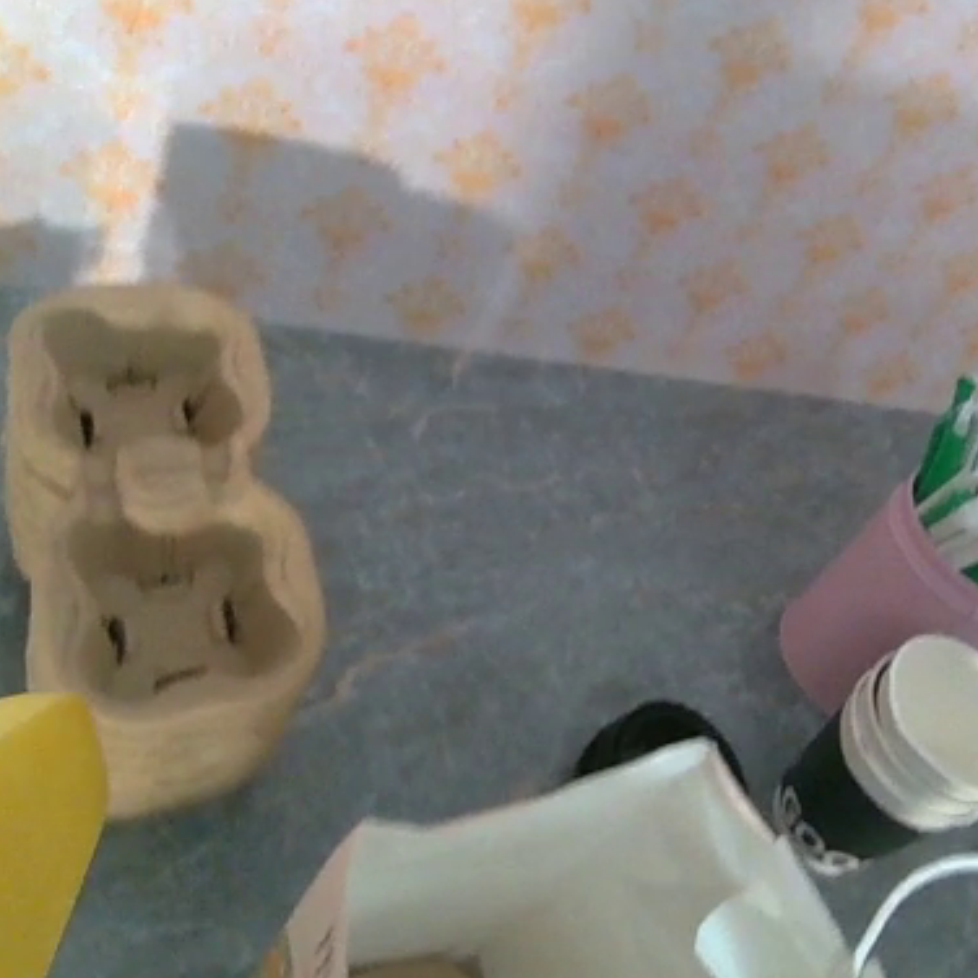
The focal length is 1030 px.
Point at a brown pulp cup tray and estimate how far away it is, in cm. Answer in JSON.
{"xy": [188, 633], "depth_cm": 43.5}
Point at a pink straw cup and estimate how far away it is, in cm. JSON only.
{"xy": [888, 591], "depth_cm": 61.1}
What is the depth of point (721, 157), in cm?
70.8
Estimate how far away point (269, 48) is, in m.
0.585
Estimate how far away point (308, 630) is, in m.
0.414
